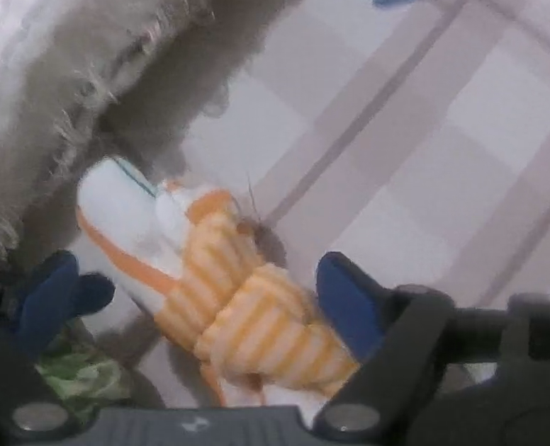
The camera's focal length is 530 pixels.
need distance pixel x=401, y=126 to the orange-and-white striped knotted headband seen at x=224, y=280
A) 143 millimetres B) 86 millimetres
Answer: B)
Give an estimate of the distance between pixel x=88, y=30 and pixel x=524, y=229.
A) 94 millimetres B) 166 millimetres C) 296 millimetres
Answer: B)
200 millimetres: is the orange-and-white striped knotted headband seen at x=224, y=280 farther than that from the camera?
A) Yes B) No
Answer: B)
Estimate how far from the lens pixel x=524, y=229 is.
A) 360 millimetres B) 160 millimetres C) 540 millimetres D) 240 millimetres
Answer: B)
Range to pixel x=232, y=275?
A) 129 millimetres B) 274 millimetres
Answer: A)
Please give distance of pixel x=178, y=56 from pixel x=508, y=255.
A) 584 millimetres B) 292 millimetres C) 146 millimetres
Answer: C)
